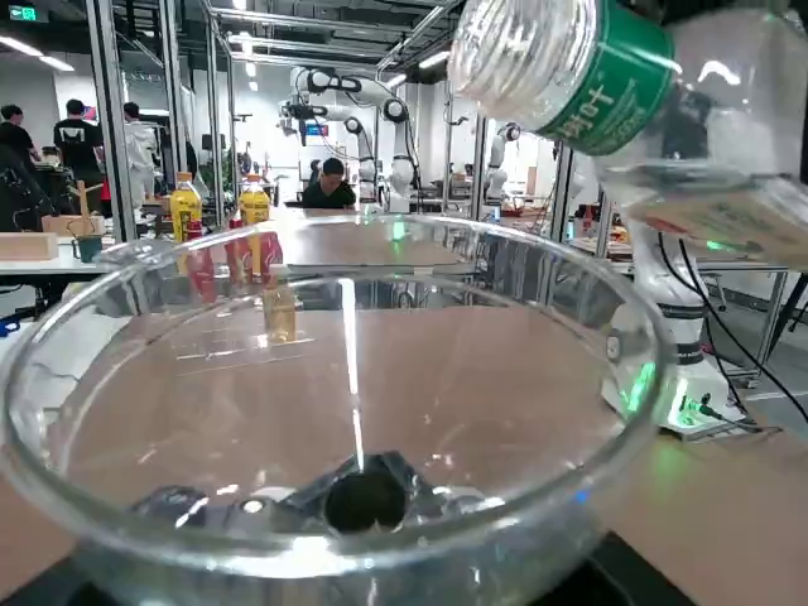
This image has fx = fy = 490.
**Determine how far the end effector tips are from the funnel at x=342, y=380. No need to be exact.**
3 centimeters

